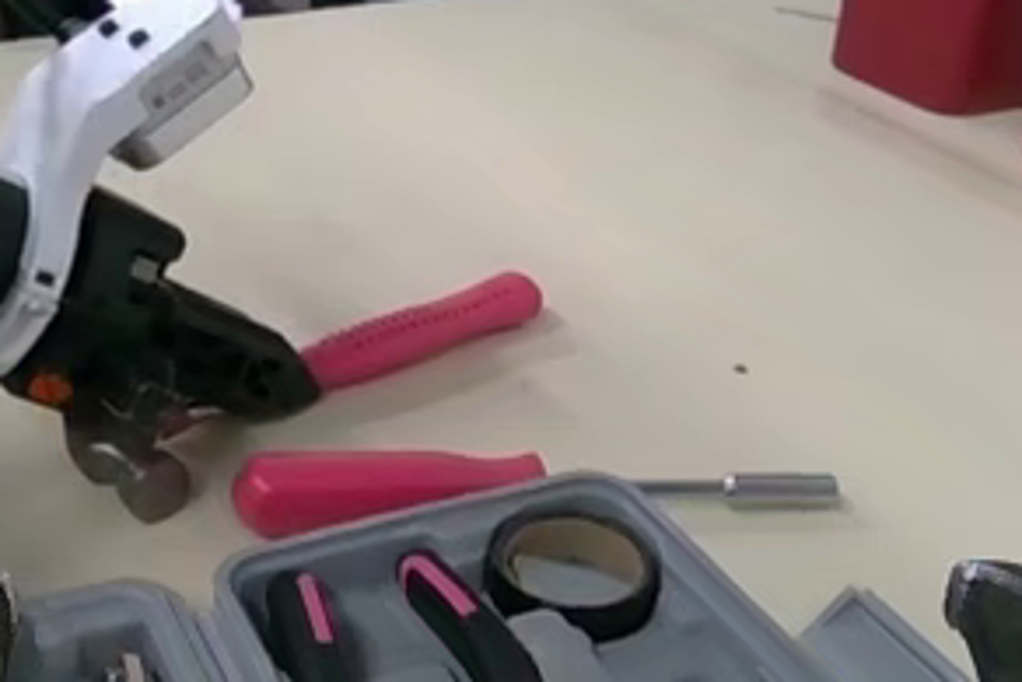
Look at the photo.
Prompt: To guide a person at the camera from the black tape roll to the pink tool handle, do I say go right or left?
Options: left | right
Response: left

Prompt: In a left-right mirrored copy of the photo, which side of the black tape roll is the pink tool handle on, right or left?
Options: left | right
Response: right

